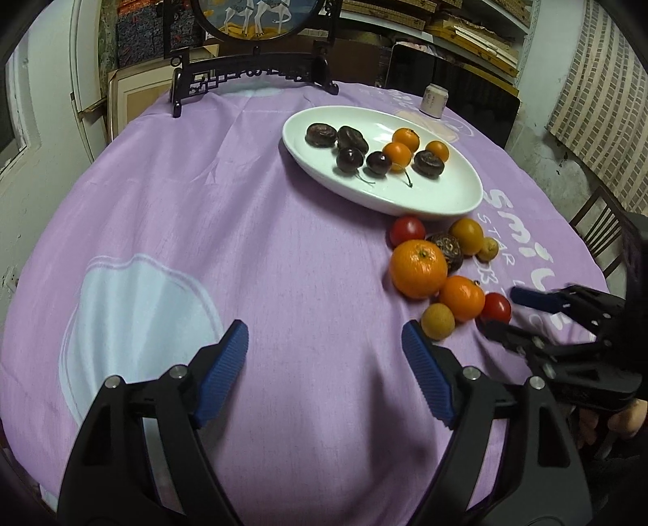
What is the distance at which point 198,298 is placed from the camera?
0.145 m

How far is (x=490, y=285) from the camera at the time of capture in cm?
19.9

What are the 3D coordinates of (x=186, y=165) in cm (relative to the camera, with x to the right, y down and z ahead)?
(-15.9, -10.6, 24.1)

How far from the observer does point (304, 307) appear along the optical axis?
0.160 meters

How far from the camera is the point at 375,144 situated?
323 millimetres

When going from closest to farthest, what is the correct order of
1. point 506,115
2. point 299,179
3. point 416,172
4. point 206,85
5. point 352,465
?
1. point 352,465
2. point 299,179
3. point 416,172
4. point 206,85
5. point 506,115

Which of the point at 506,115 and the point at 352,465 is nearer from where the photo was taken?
the point at 352,465

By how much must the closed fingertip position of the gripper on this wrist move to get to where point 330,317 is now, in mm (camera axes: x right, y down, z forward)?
(4, 4, 28)

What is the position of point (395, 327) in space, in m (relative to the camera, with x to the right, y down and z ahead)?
(0.048, 0.048, 0.160)

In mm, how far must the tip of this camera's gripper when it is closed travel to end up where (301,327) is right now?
26

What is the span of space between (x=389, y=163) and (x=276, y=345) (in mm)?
216

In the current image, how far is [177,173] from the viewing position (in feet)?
0.754

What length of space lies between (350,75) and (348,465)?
138.5 centimetres

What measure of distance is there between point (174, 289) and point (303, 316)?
90 millimetres

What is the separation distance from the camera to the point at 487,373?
14.2 cm

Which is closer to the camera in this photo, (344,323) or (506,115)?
(344,323)

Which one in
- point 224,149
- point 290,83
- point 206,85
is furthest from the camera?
point 290,83

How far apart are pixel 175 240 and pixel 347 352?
152 millimetres

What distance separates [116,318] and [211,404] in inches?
4.57

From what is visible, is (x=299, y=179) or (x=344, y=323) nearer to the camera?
(x=344, y=323)

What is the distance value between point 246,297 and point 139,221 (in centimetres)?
13.0

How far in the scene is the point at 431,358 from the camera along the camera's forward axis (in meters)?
0.084

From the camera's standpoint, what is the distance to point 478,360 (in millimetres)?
149

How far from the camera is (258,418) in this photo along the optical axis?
0.109 metres

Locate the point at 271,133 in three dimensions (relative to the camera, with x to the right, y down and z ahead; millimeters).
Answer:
(-74, -174, 315)

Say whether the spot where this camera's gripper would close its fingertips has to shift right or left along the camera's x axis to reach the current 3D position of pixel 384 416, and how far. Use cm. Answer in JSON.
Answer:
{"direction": "right", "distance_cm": 3.5}

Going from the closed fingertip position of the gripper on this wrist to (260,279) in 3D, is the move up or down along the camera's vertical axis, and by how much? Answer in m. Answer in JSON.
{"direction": "up", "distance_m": 0.019}
